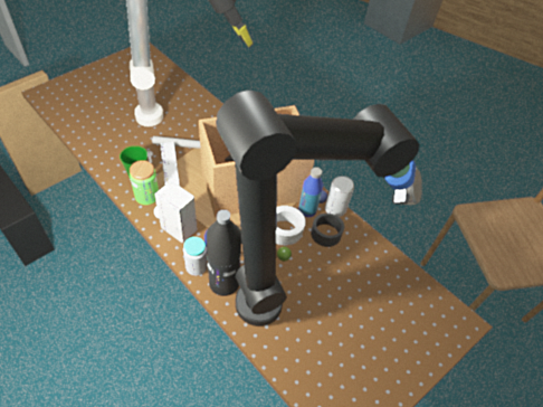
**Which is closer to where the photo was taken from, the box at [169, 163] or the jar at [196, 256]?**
jar

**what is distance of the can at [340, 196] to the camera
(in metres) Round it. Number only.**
1.4

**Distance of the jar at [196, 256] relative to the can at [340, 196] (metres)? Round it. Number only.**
0.5

